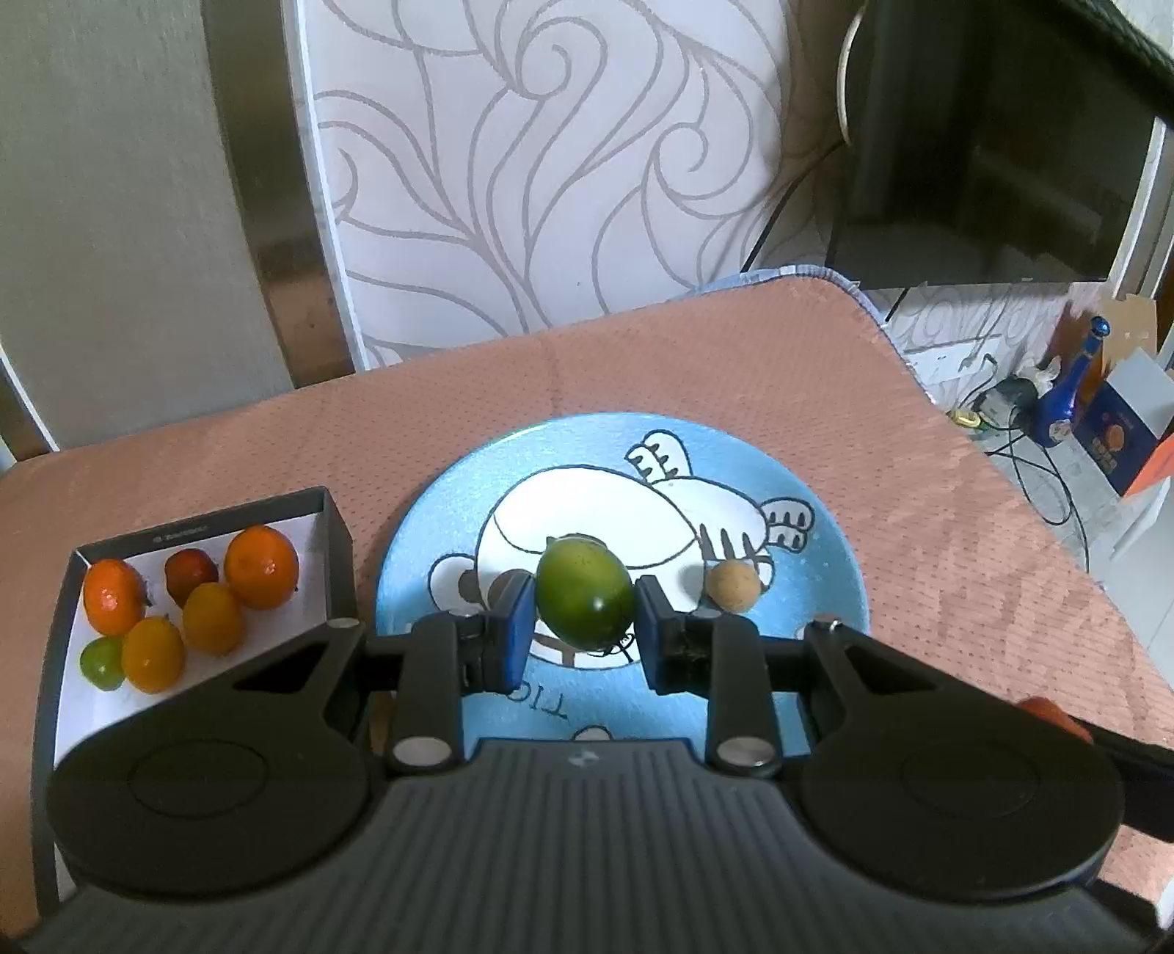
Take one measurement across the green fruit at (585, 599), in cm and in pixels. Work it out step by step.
Physical span ≈ 3.4 cm
Opposite edges: (585, 534), (585, 652)
Apparent span = 652 − 534 = 118 px
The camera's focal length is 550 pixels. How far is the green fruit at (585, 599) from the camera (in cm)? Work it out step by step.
Depth = focal length × physical span ÷ apparent span = 550 × 3.4 ÷ 118 = 15.8 cm
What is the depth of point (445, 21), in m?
0.304
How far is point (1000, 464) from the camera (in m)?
0.831
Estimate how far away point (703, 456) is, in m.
0.282
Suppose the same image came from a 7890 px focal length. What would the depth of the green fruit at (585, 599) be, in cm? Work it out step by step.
Depth = focal length × physical span ÷ apparent span = 7890 × 3.4 ÷ 118 = 227.3 cm
